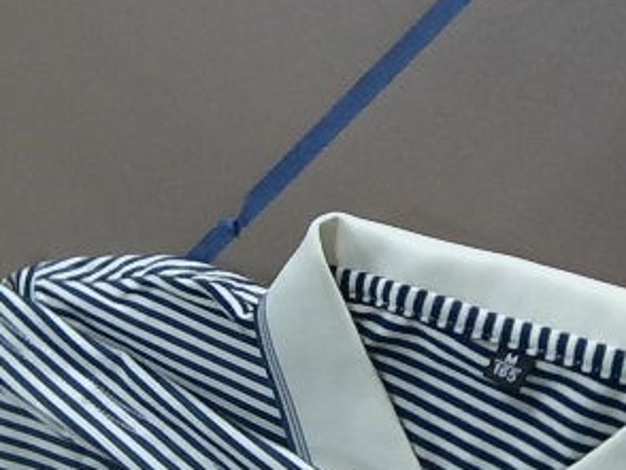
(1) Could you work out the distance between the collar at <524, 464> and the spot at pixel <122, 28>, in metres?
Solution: 0.251 m.
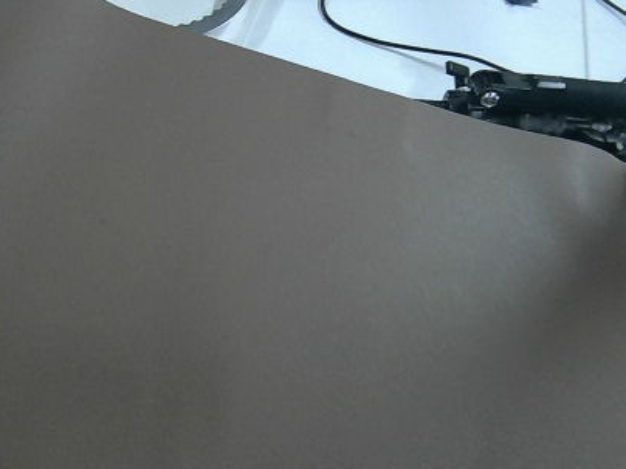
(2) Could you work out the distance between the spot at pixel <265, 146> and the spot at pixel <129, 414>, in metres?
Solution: 0.132 m.
